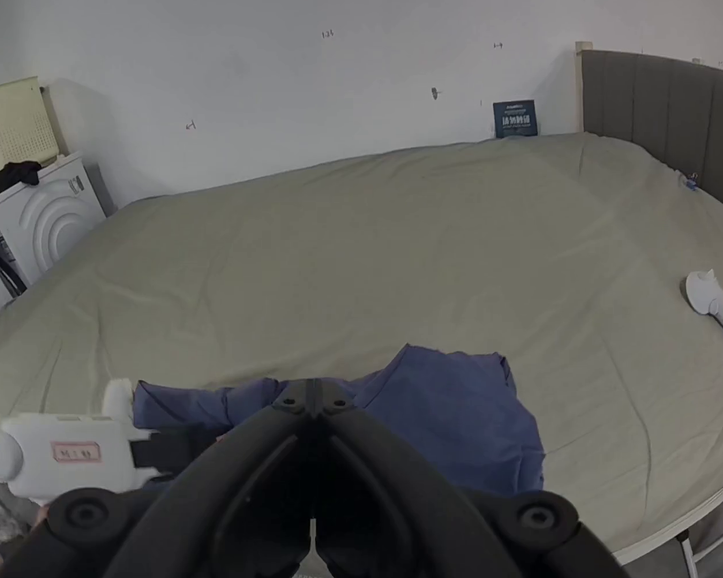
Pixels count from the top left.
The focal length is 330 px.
Camera distance of point <446, 88>? Round it. Say it as you would aloud. forty inches
Estimate the camera's range to point <459, 170>. Round it. Say it as you would aloud. thirty-two inches
Range to point <213, 101>? Round it. Say it as you would aloud. forty-one inches
please estimate depth for point <183, 370>
Round it. Say it as you would aloud. sixteen inches
Farther one, point <336, 31> or point <516, 307>? point <336, 31>
In three-dimensional space, how far apart are point <336, 31> and point <516, 307>? Round it. Say it as you would aloud. forty-two inches
Please report the distance between the lens and point <240, 270>. Round it. Say it as you would aloud. twenty-four inches
